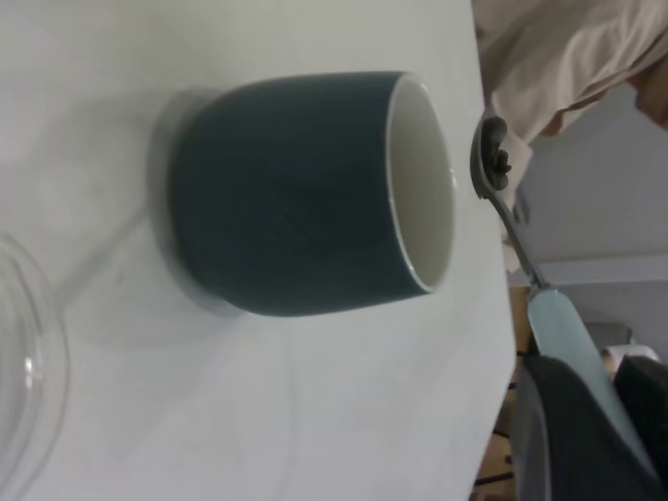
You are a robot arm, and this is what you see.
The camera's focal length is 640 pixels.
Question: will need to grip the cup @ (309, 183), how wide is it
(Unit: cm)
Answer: 12

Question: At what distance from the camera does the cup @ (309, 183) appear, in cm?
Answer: 21

